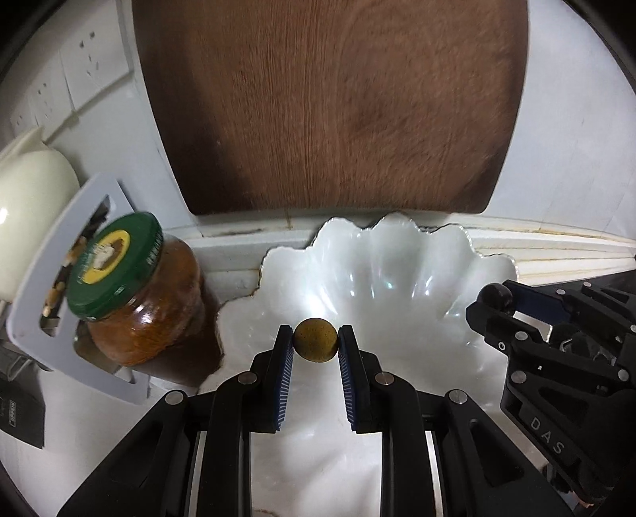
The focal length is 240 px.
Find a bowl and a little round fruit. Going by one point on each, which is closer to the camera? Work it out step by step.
Bowl: at (417, 271), depth ≈ 22.9 cm
Little round fruit: at (315, 341), depth ≈ 10.8 cm
Depths: 10.8 < 22.9
Closer to the camera: little round fruit
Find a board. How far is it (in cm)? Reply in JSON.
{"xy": [329, 103], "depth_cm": 12.6}
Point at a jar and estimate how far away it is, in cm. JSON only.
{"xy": [139, 302], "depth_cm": 10.9}
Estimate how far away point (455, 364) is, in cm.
18.7
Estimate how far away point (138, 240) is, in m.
0.112
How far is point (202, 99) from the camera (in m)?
0.118
